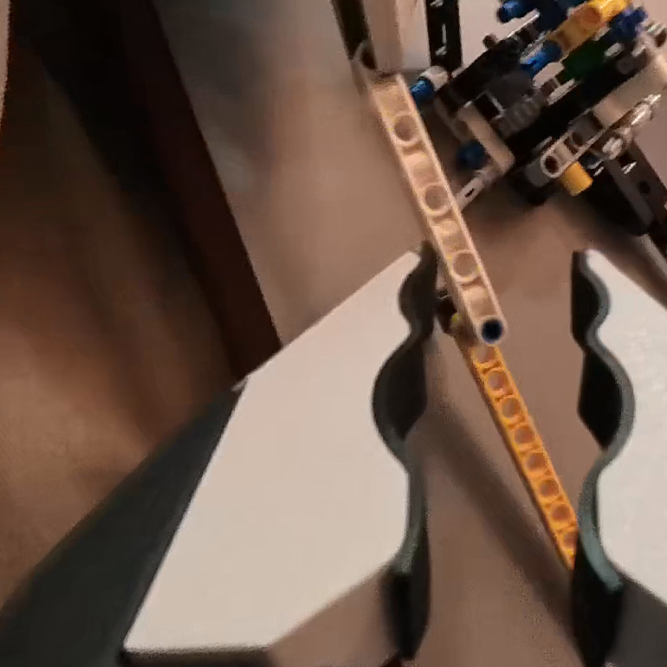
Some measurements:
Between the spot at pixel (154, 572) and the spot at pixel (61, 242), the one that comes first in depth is the spot at pixel (154, 572).
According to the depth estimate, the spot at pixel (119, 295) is 8 inches from the camera.
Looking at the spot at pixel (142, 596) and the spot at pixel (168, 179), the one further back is the spot at pixel (168, 179).
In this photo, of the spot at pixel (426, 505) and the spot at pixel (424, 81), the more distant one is the spot at pixel (424, 81).
